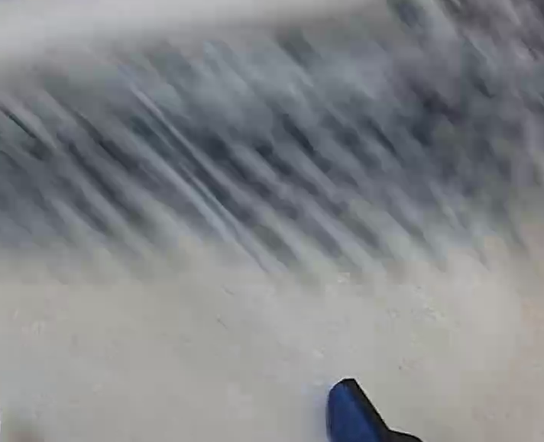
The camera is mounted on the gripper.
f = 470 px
> Is point [160, 201] or point [471, 45] the nearer one?
Point [160, 201], by the look of it.
> Would you say point [221, 312] or point [274, 128] is farther from the camera?
It's point [274, 128].
> Based on this photo, what's the distance between point [525, 46] and point [188, 161]?
It comes to 16.8 centimetres.
